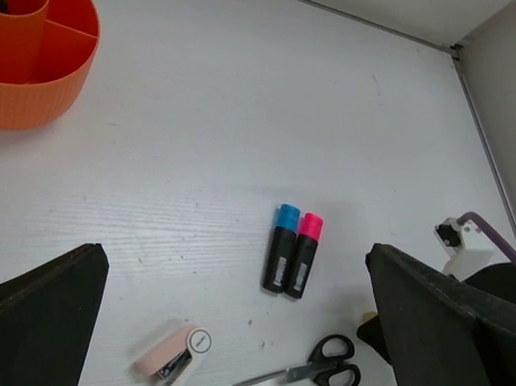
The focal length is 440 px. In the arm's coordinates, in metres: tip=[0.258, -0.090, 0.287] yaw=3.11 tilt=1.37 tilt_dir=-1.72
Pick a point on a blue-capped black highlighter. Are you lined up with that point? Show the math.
Blue-capped black highlighter: pixel (287, 220)
Spot straight below the gripper: (85, 349)
Gap right in the image ≈ 0.201 m
Gap up in the image ≈ 0.155 m
Image right, in the arm's axes = (cos(yaw), sin(yaw)) = (cos(3.11), sin(3.11)) = (-1.000, 0.032)
Image up, in the arm's axes = (-sin(yaw), cos(yaw)) = (-0.032, -1.000)
Move = gap right · image right + gap up · image up = 0.201 · (-1.000, 0.032) + 0.155 · (-0.032, -1.000) = (-0.206, -0.149) m
Target = tip + move = (0.258, -0.090) + (-0.206, -0.149) = (0.052, -0.239) m
Distance to move = √((-0.206)² + (-0.149)²) = 0.254 m
Lined up (within 0.02 m)? 0.254 ≥ 0.02, so no
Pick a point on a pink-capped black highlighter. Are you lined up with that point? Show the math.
Pink-capped black highlighter: pixel (308, 242)
Spot straight below the gripper: (85, 349)
Gap right in the image ≈ 0.227 m
Gap up in the image ≈ 0.131 m
Image right, in the arm's axes = (cos(yaw), sin(yaw)) = (cos(3.11), sin(3.11)) = (-1.000, 0.032)
Image up, in the arm's axes = (-sin(yaw), cos(yaw)) = (-0.032, -1.000)
Move = gap right · image right + gap up · image up = 0.227 · (-1.000, 0.032) + 0.131 · (-0.032, -1.000) = (-0.231, -0.124) m
Target = tip + move = (0.258, -0.090) + (-0.231, -0.124) = (0.027, -0.214) m
Distance to move = √((-0.231)² + (-0.124)²) = 0.262 m
Lined up (within 0.02 m)? 0.262 ≥ 0.02, so no
